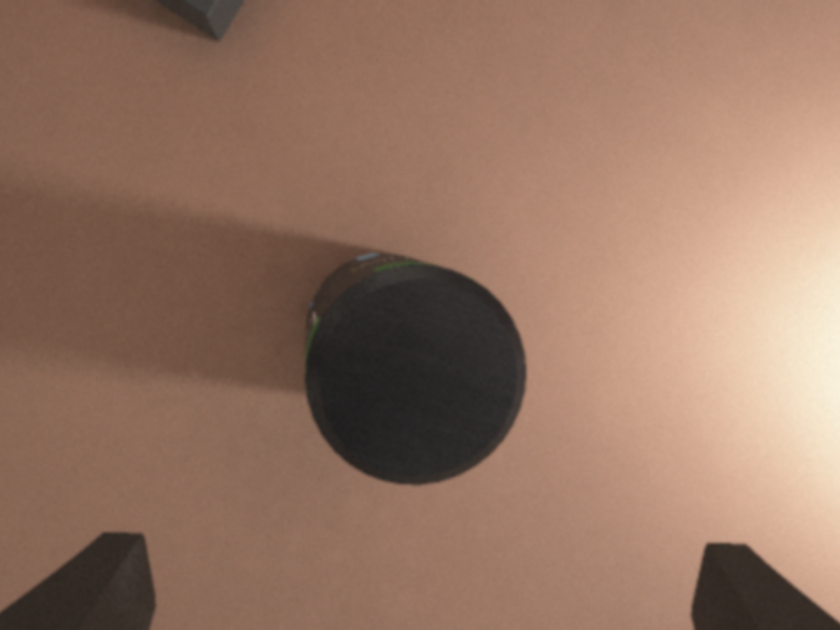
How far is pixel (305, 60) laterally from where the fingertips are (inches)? 2.1 inches to the left
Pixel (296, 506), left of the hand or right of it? Left
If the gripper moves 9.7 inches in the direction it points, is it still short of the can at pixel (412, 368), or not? No
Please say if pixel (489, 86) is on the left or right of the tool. Right
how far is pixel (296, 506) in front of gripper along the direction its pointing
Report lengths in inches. 7.0 inches
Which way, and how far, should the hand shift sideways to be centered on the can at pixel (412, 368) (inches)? 0.2 inches to the left
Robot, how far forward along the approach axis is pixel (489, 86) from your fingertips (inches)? 10.1 inches
